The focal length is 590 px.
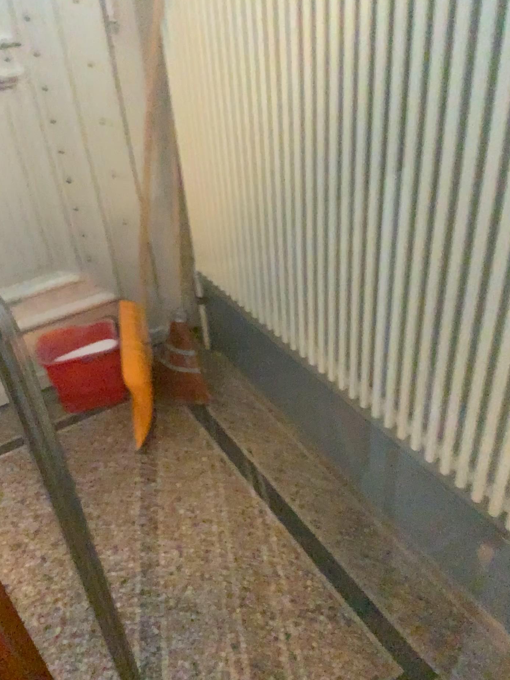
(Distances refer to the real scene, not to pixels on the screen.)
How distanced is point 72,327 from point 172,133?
2.61 ft

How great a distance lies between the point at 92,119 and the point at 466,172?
1595 millimetres

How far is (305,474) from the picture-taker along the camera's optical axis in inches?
77.2

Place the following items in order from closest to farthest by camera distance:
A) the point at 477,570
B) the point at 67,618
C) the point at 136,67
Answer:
the point at 477,570 < the point at 67,618 < the point at 136,67

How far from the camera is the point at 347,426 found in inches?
68.5

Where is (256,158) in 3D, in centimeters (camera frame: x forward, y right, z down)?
(150, 0, -46)

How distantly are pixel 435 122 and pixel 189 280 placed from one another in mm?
1652

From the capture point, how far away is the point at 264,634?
1514mm

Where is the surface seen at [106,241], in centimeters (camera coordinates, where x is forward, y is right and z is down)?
(235, -59, -39)

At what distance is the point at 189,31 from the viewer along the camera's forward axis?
1.66 m

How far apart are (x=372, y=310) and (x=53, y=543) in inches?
48.0

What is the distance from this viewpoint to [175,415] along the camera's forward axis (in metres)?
2.26

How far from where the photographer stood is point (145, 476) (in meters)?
2.00

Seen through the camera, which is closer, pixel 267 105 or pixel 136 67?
pixel 267 105

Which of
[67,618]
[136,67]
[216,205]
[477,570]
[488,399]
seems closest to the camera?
[488,399]

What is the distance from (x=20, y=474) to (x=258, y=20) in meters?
1.63

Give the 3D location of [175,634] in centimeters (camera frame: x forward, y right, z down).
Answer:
(153, -20, 76)

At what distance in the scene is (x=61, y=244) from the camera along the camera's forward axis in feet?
7.31

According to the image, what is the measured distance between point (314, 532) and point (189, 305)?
114 centimetres

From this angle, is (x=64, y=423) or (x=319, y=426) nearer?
(x=319, y=426)

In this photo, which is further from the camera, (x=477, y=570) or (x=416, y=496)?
(x=477, y=570)

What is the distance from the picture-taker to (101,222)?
90.2 inches

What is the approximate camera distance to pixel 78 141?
2.07 m
